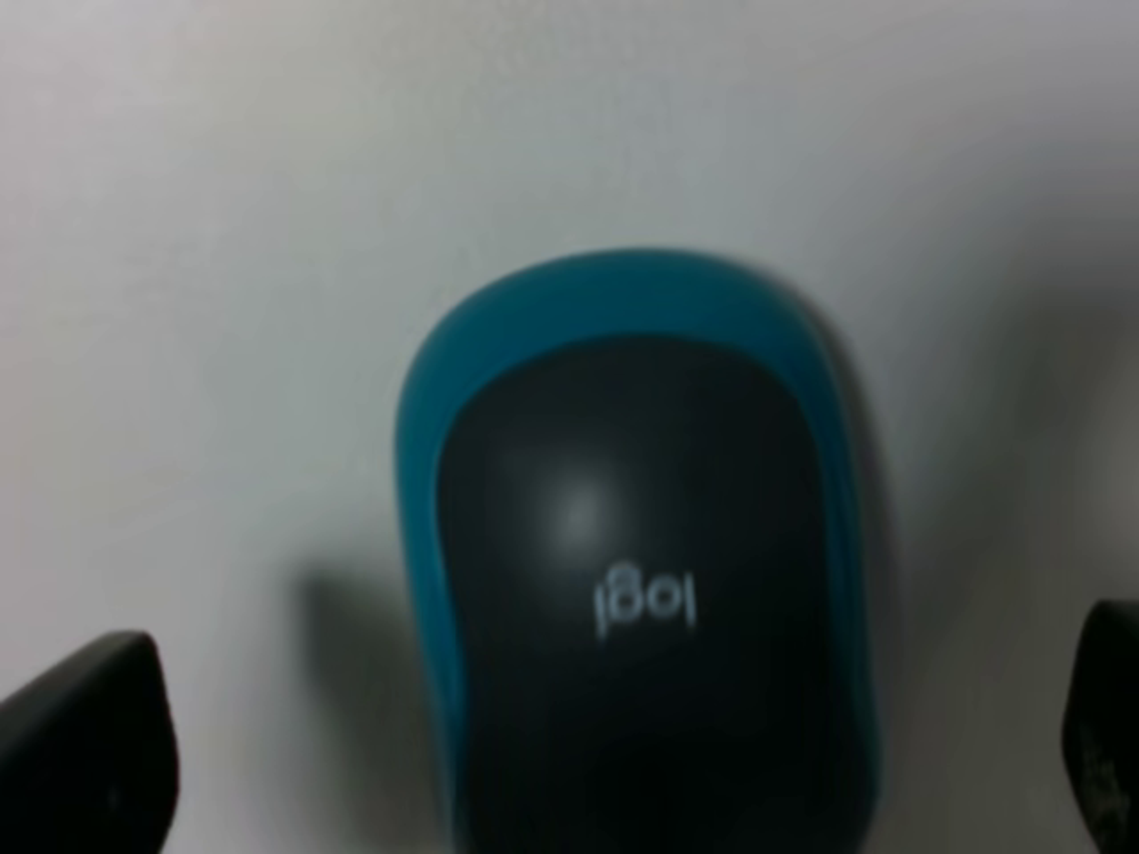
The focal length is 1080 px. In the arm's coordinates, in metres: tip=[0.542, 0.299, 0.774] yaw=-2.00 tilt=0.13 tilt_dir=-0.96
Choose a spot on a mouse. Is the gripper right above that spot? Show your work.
Mouse: at (627, 472)
Going straight down, the gripper lands at: (609, 696)
Error right in the image ~ 0.002 m
Error up in the image ~ 0.027 m
Image right, in the arm's axes = (cos(yaw), sin(yaw)) = (cos(-2.00), sin(-2.00)) = (-0.416, -0.909)
Image up, in the arm's axes = (-sin(yaw), cos(yaw)) = (0.909, -0.416)
Move = error right * image right + error up * image up = 0.002 * (-0.416, -0.909) + 0.027 * (0.909, -0.416) = (0.024, -0.013) m
Target = tip + move = (0.542, 0.299) + (0.024, -0.013) = (0.566, 0.286) m
Distance to move = sqrt(0.024**2 + (-0.013)**2) = 0.027 m
Lined up (within 0.02 m)? 0.027 >= 0.02, so no
